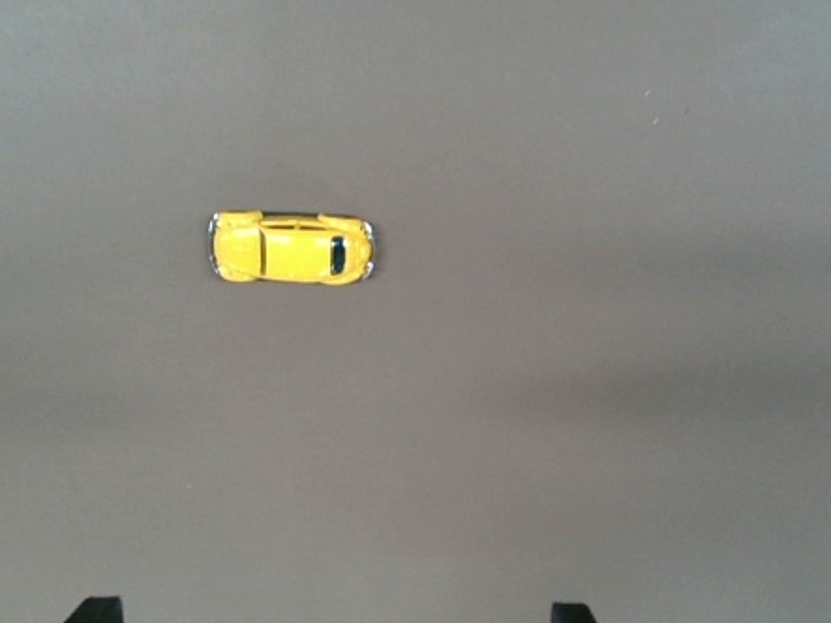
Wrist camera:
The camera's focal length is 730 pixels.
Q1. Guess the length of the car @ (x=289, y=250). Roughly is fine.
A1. ~4 inches

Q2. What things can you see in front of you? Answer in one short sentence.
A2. I can see a yellow toy car on a plain grey surface, with two dark gripper tips at the bottom edge.

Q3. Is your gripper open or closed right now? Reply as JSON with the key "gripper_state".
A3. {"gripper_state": "open"}

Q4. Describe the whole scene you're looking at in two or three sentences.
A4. I'm looking down at a plain grey-brown surface that is almost empty. A single yellow toy car lies left of centre, in the upper half of the view. The dark tips of my gripper just show at the bottom edge.

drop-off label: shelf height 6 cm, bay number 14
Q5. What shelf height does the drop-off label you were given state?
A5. 6 cm

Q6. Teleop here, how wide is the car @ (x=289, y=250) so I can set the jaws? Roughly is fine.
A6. ~2 inches

